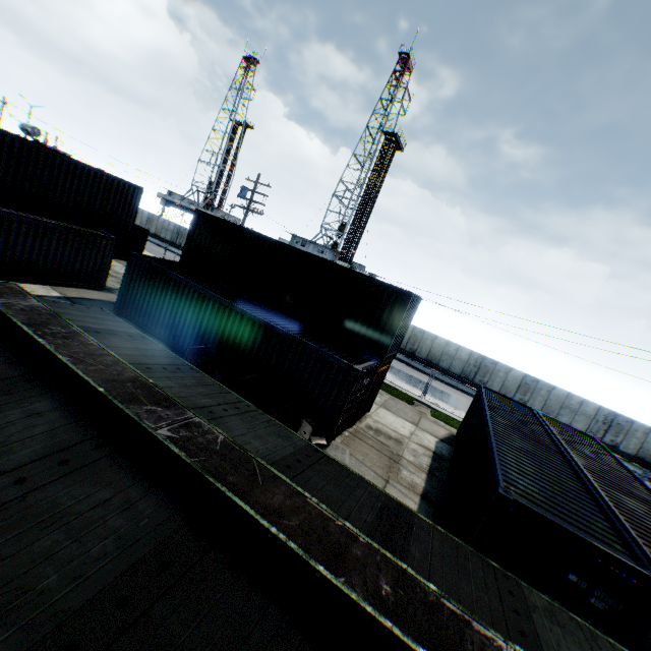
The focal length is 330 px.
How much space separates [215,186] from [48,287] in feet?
191

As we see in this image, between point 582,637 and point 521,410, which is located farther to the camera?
point 521,410

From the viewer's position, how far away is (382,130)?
143 feet

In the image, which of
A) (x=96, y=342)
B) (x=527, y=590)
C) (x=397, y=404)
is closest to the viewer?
(x=527, y=590)

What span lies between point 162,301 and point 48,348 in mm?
12000

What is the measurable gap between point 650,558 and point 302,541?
298 inches

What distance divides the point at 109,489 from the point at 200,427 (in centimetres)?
85

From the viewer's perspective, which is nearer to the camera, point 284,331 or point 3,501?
point 3,501

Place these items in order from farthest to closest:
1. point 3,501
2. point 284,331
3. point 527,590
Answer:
point 284,331, point 527,590, point 3,501

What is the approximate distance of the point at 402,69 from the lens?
43844mm

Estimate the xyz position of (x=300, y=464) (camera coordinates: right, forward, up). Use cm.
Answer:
(-27, 355, -151)

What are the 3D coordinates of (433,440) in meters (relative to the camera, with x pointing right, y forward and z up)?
(5.15, 15.47, -5.49)

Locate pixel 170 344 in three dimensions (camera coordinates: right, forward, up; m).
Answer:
(-6.78, 14.23, -0.82)

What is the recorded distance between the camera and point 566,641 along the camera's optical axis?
2670 mm

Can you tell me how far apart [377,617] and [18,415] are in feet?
10.1

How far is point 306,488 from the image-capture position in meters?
3.13

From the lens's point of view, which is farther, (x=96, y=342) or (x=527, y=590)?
(x=96, y=342)

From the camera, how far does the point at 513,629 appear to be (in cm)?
252

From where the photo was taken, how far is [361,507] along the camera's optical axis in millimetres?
3262

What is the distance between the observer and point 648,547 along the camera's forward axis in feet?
21.6

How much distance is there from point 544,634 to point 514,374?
3246 centimetres

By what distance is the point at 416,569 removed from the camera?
8.86ft

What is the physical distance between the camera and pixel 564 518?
20.9 ft
